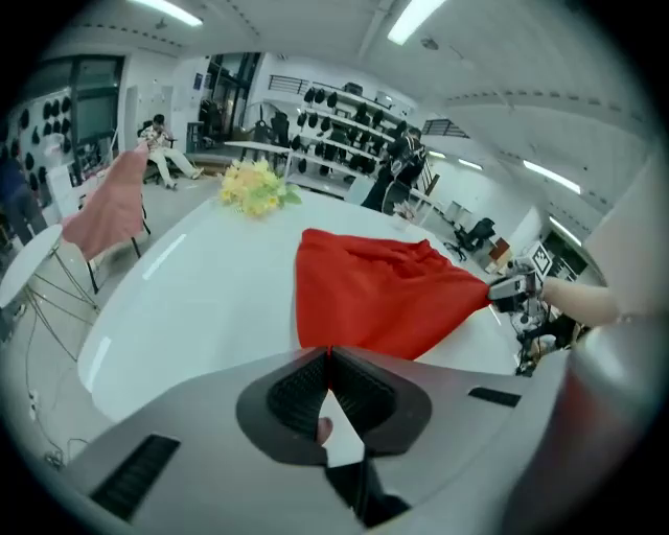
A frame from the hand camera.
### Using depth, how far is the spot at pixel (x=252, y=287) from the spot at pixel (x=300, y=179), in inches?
approximately 126.0 in

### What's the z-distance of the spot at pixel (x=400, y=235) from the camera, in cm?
approximately 47.9 cm

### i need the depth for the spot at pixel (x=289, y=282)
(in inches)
approximately 8.4 in

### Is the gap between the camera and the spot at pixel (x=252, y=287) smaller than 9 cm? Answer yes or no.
no

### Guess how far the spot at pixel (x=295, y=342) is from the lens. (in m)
approximately 0.160 m

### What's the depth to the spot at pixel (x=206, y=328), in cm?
approximately 13.6 cm

